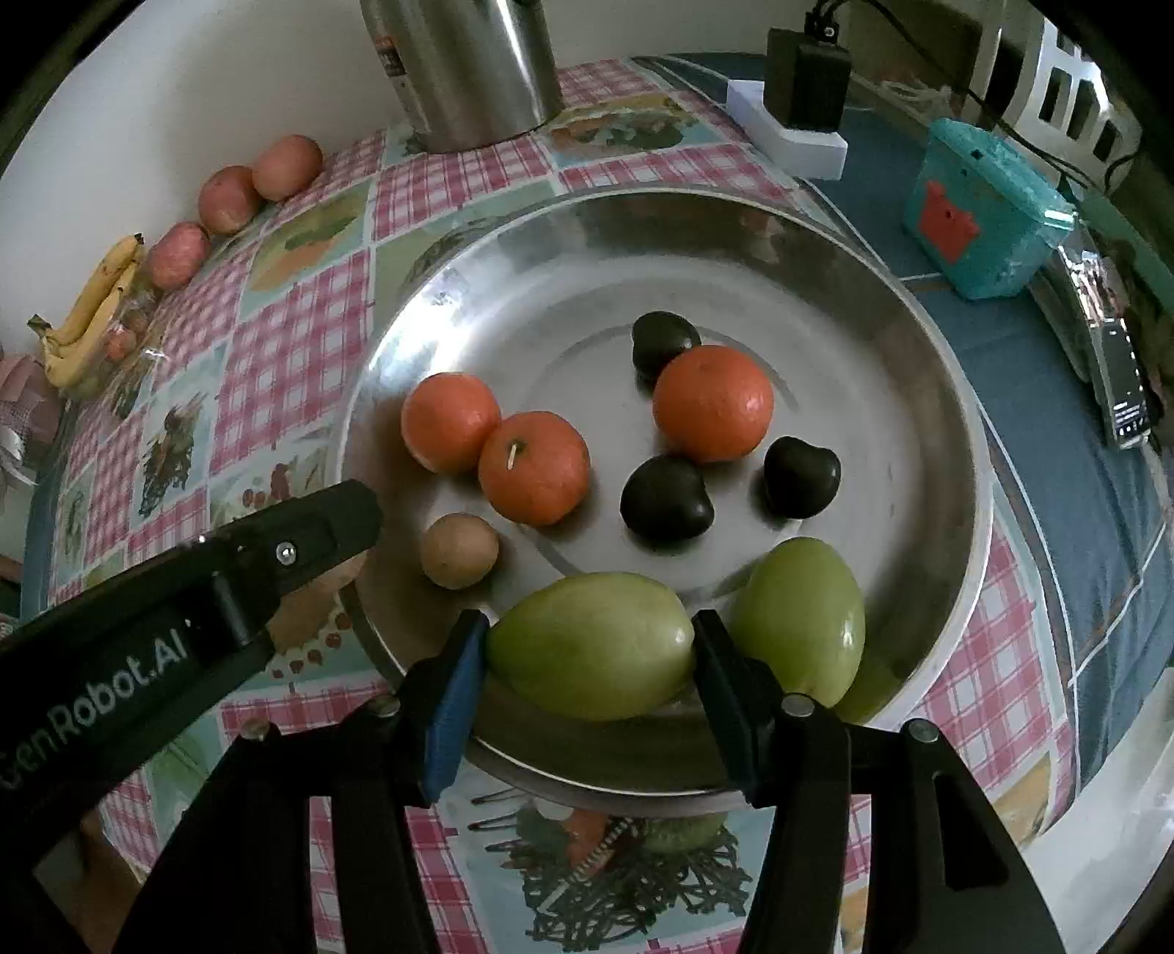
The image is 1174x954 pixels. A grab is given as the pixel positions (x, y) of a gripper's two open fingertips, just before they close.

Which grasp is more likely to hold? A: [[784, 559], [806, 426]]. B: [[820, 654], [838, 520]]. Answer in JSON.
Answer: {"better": "A", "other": "finger_hits_object"}

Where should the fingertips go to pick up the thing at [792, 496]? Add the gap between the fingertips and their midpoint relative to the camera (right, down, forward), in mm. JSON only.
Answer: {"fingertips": [[770, 546], [815, 439]], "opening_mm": 44, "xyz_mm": [70, -5, 140]}

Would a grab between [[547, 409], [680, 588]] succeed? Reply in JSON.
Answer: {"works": false, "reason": "slips"}

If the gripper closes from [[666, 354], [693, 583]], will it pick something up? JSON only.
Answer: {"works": false, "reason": "blocked"}

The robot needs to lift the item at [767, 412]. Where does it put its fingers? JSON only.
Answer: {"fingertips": [[654, 343], [792, 505]]}

